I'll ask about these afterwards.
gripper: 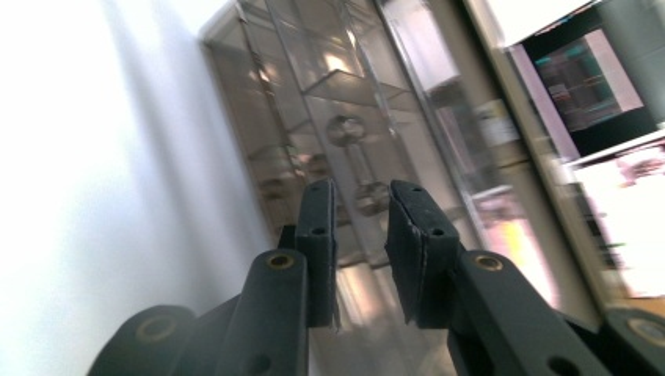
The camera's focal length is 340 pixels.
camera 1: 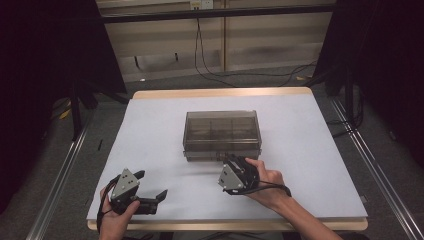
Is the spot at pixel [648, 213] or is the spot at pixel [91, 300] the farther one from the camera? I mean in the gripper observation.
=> the spot at pixel [648, 213]
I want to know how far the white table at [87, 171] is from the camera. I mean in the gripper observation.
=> 13.2cm
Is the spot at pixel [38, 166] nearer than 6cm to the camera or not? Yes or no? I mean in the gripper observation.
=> no
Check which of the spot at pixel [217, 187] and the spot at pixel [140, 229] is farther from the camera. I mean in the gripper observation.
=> the spot at pixel [217, 187]
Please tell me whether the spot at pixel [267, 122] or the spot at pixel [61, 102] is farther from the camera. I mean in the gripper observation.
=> the spot at pixel [267, 122]
